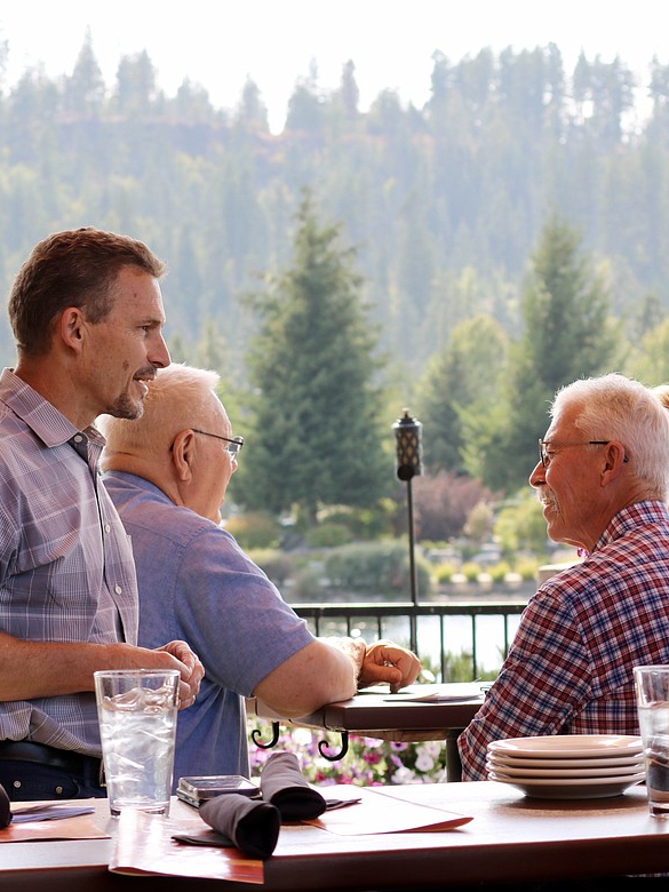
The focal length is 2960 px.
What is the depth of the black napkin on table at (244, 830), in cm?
280.1
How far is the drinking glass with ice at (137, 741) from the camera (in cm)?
314.8
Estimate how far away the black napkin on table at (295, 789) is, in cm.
314.5
